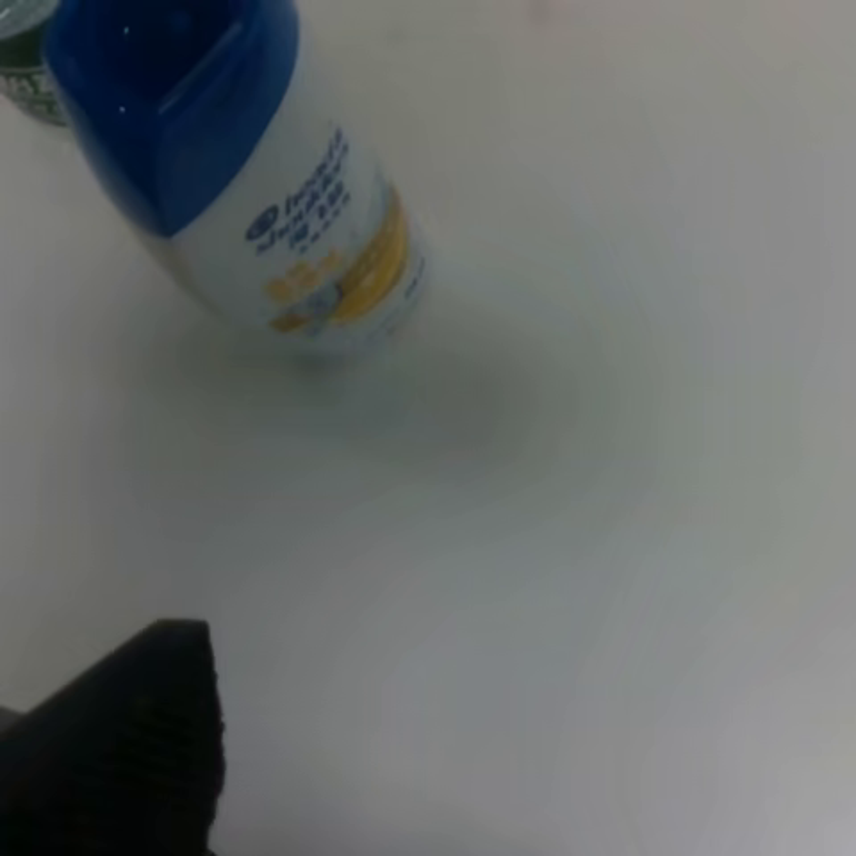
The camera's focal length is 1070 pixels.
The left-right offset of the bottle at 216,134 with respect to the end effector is 6.7 cm left.
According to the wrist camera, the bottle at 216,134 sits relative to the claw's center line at 4.9 cm up.
